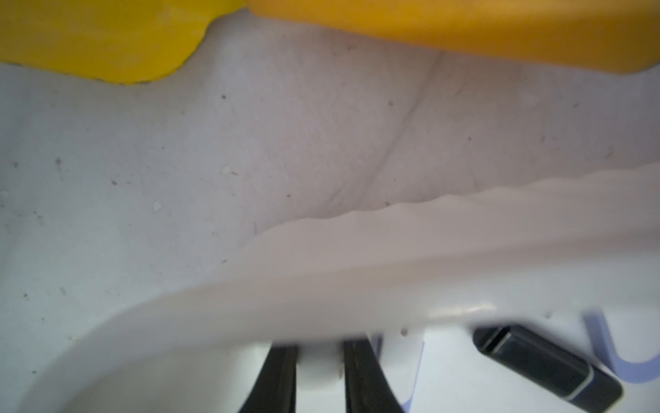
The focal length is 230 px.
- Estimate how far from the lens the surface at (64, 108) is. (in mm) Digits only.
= 89
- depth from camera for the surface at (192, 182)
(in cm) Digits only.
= 9.3
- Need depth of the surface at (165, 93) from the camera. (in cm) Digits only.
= 8.5
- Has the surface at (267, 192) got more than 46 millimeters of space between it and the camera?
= Yep.
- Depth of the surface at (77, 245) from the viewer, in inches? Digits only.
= 4.1
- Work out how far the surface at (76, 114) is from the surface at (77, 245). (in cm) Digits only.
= 5.4
